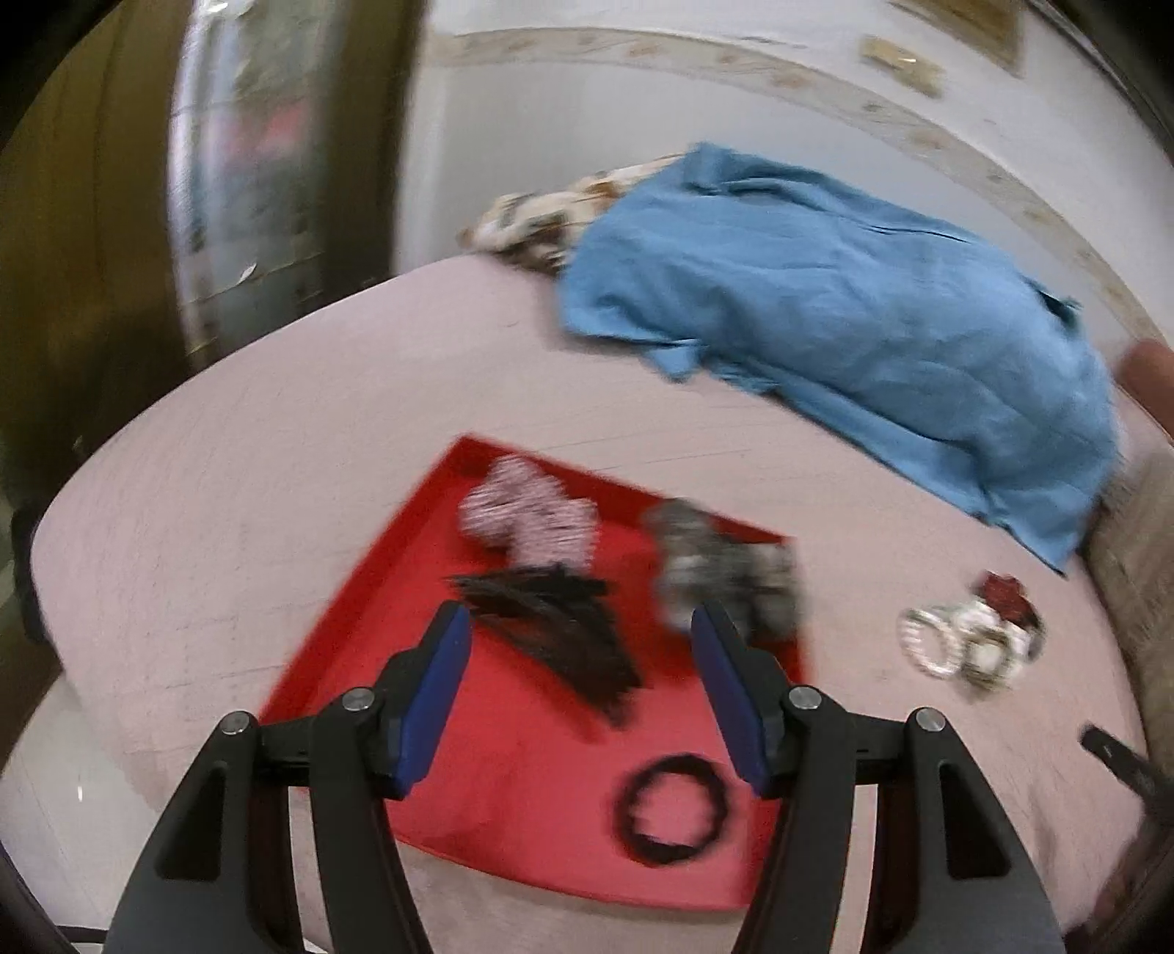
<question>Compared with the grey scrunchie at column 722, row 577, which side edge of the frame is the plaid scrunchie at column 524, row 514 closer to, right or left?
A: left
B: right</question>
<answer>A</answer>
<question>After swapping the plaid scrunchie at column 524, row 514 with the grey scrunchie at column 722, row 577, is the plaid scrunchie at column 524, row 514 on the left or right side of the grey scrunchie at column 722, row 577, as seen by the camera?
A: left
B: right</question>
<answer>B</answer>
